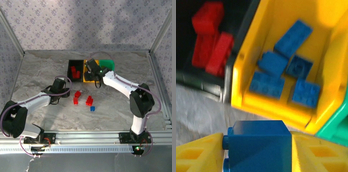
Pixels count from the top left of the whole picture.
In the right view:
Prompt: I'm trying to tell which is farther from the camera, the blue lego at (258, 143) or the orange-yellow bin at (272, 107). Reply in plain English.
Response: It would be the orange-yellow bin.

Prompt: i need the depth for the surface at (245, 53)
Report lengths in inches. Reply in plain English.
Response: The camera is 6.2 inches from the surface at (245, 53).

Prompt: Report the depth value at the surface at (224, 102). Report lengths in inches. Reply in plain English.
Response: Close to 7.6 inches.

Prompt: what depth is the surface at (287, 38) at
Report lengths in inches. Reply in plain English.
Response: That's 8.8 inches.

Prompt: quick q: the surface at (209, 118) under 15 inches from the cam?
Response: Yes.

